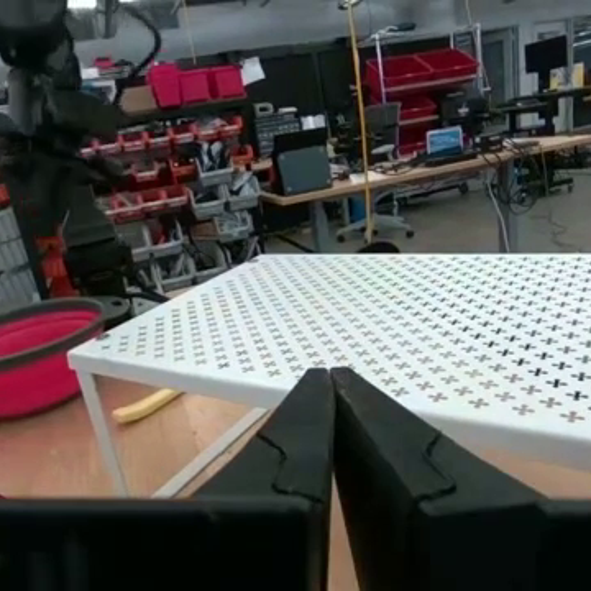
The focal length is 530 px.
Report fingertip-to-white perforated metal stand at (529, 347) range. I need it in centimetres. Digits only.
17.3

